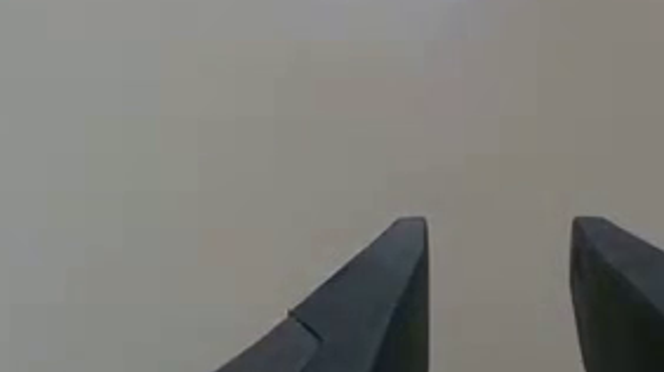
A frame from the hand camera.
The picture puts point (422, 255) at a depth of 94mm.
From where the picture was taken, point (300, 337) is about 73mm away.
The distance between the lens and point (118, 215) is 174mm.
